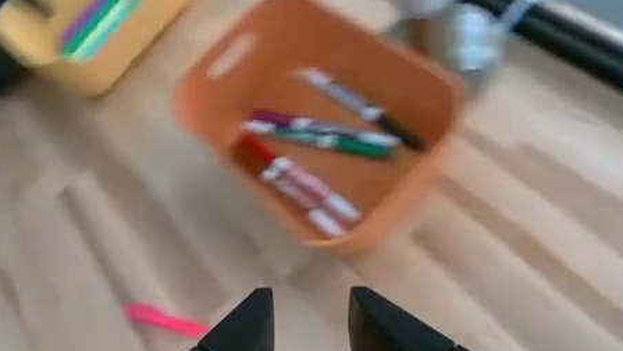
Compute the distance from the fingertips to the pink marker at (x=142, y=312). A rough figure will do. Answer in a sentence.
The pink marker at (x=142, y=312) lies roughly 32 centimetres from the fingertips.

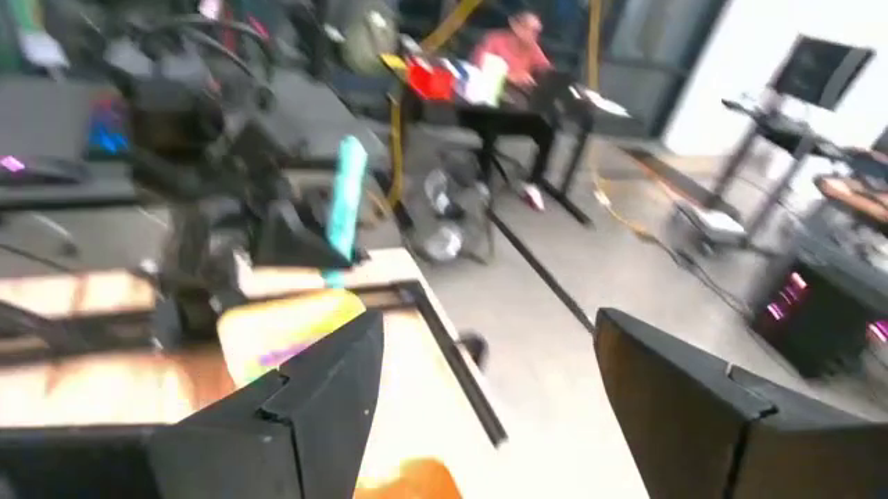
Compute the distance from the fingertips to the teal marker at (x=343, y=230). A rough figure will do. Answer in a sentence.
The teal marker at (x=343, y=230) lies roughly 28 centimetres from the fingertips.

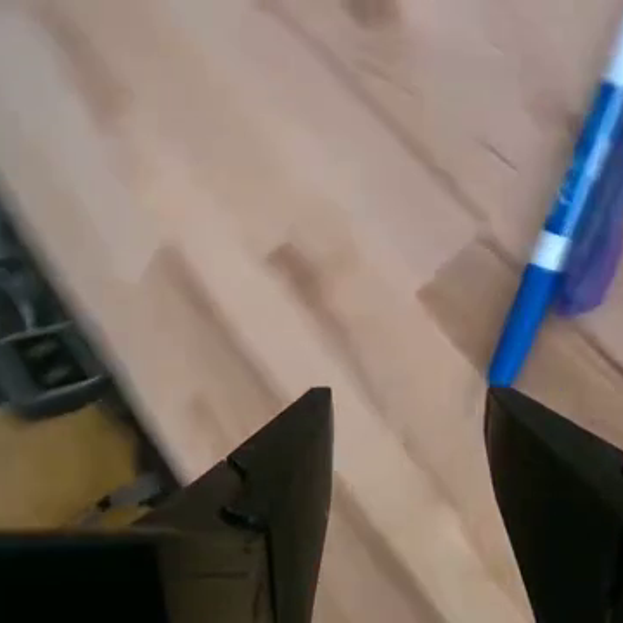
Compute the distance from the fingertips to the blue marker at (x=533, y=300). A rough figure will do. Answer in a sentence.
The blue marker at (x=533, y=300) lies roughly 10 centimetres from the fingertips.

